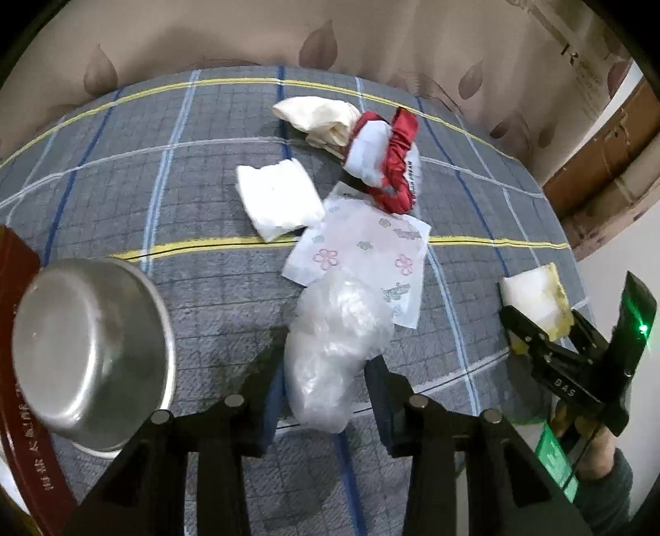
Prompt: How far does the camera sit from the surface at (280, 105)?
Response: 16.2 centimetres

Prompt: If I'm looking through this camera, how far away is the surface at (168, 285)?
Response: 12.6 centimetres

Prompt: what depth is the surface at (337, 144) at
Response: 18.1 centimetres

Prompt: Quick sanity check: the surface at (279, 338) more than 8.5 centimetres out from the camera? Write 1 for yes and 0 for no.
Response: 1

